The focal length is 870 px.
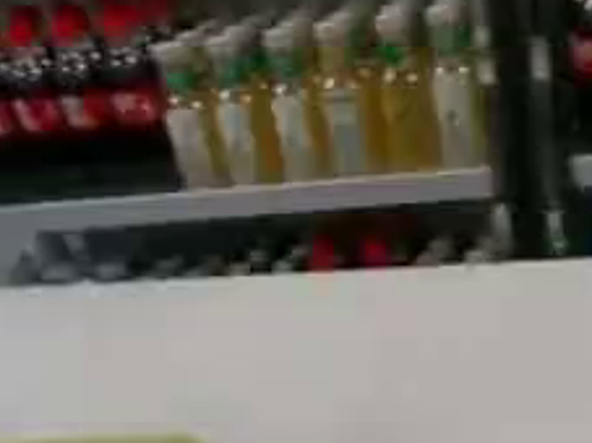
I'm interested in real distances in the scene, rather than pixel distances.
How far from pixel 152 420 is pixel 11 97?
2.997 feet

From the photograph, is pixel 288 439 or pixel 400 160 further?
pixel 400 160

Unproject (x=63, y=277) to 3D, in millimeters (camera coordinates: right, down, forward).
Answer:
(-351, 94, 1479)

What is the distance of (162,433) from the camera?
0.48m

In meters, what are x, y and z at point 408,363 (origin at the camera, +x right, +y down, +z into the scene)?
(0.065, 0.082, 0.501)

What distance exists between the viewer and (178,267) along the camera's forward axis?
4.772 ft

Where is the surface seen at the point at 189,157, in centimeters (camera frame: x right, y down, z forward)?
(-13.6, -8.2, 126.2)

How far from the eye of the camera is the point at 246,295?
65.5cm

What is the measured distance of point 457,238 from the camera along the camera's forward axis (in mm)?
1310

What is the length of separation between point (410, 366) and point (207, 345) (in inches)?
5.92

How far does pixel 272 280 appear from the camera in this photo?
673mm

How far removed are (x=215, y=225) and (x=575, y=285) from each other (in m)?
1.03

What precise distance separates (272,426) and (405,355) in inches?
3.72

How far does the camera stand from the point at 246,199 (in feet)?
4.01

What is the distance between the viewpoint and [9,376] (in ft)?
1.98

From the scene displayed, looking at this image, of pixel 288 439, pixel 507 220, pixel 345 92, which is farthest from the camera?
pixel 345 92

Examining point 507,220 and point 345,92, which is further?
point 345,92

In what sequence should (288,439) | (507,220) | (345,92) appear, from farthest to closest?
(345,92) → (507,220) → (288,439)

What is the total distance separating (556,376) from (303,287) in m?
0.24

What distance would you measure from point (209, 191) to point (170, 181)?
0.224 feet

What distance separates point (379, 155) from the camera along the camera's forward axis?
1.18 meters

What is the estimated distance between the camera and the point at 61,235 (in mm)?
1669

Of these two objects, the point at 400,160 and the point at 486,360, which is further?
the point at 400,160
